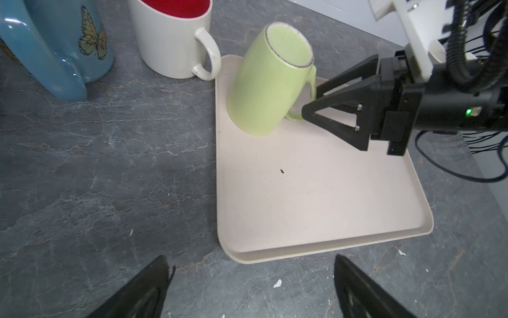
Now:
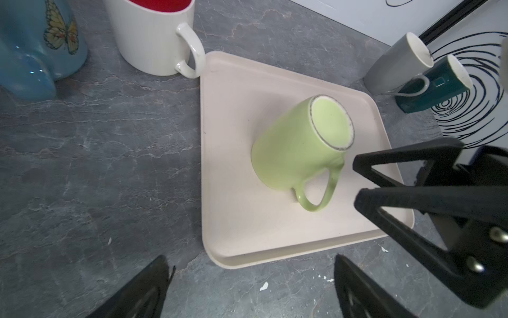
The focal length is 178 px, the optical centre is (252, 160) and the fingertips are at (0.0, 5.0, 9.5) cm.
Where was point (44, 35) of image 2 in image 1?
[79, 42]
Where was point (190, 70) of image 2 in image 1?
[206, 72]
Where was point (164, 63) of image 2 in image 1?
[181, 67]
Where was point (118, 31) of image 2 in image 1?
[142, 37]
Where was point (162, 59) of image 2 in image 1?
[180, 62]
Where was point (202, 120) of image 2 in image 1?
[217, 120]
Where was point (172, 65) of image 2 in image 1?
[189, 69]
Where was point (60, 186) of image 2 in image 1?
[88, 180]
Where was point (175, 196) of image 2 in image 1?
[191, 192]
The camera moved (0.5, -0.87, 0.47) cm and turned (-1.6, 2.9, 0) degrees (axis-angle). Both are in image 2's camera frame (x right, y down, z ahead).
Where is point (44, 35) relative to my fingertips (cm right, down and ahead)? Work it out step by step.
Same point in image 1: (79, 42)
Lens distortion: small
Without the rotation = (79, 42) rotated by (1.6, -2.9, 0) degrees = (57, 28)
Shift in x = 57 - 44 = 13 px
Pixels from centre = 57 - 252 = -195 px
Depth = (focal length * move right - pixels from centre * move ahead) / shift = (178 * 0.5 - (-195) * 0.47) / 13 = (89 - (-91.65)) / 13 = 180.65 / 13 = 13.9 cm
Right of the camera ~ -16.3 cm
Down from the camera ~ -9.2 cm
Offset = (right, down, depth) - fingertips = (-16.3, -9.2, 13.9) - (0.0, 5.0, 9.5) = (-16.3, -14.2, 4.4) cm
Between the fingers? no
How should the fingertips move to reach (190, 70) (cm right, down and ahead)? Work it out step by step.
Same point in image 1: (206, 72)
Lens distortion: small
Without the rotation = (206, 72) rotated by (1.6, -2.9, 0) degrees = (196, 64)
Shift in x = 196 - 190 = 6 px, too small to triangulate
Depth by eye ~ 22.3 cm
Right of the camera ~ -7.8 cm
Down from the camera ~ -10.7 cm
Offset = (right, down, depth) - fingertips = (-7.8, -10.7, 22.3) - (0.0, 5.0, 9.5) = (-7.8, -15.7, 12.8) cm
Between the fingers? no
